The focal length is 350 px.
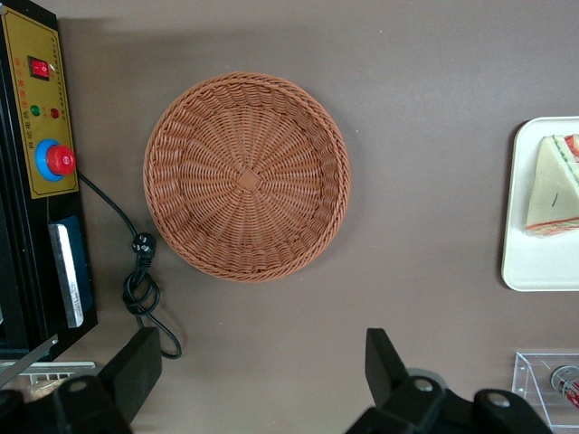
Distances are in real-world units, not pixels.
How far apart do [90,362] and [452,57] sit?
2.520 ft

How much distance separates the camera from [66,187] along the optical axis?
0.513 metres

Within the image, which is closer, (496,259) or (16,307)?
(16,307)

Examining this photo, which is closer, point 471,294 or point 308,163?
point 308,163

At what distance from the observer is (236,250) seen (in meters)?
0.546

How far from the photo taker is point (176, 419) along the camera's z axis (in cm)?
63.4

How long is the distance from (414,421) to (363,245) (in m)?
0.476

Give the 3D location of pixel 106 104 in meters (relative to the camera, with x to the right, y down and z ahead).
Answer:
(-0.283, -0.179, 0.531)

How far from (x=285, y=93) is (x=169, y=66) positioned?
0.624ft

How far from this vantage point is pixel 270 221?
1.772ft

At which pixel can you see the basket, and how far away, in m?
(246,177), 0.529 m

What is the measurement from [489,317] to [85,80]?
2.416ft

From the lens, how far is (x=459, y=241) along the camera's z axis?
1.798ft

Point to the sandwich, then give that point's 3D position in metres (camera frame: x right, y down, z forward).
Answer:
(554, 186), at (0.372, -0.050, 0.494)

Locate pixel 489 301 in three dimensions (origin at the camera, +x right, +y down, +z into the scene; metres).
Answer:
(0.320, 0.129, 0.564)

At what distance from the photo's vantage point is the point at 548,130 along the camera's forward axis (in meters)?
0.508

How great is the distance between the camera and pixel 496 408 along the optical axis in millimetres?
92

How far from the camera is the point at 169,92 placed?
20.59 inches

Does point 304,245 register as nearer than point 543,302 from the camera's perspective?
Yes
